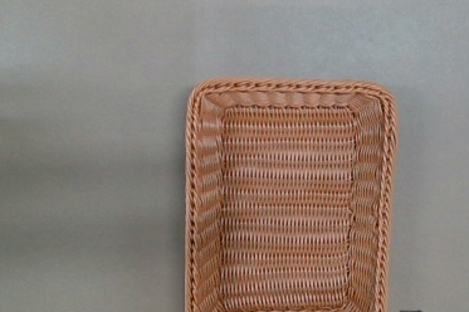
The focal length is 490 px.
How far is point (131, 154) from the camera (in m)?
0.620
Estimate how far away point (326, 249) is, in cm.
63.9
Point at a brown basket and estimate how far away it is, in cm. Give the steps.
Pixel: (292, 157)
Edges: (187, 218), (390, 218)
Size in pixels = 390 − 187 = 203 px
Actual size ≈ 24.1 cm
Depth = focal length × actual size ÷ size in pixels = 490 × 24.1 ÷ 203 = 58.2 cm
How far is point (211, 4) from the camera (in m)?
0.602
